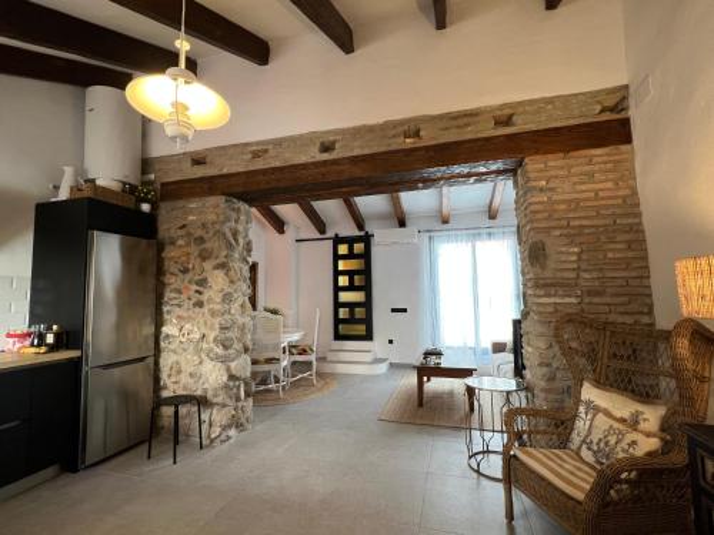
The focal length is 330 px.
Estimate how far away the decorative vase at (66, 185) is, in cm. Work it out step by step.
Edge pixels: (71, 165), (64, 199)
Actual size ~ 31.7 cm
Size in pixels = sqrt((71 - 64)**2 + (199 - 165)**2) = 35 px
Distance = focal length * actual size / size in pixels = 330 * 31.7 / 35 = 298.9 cm
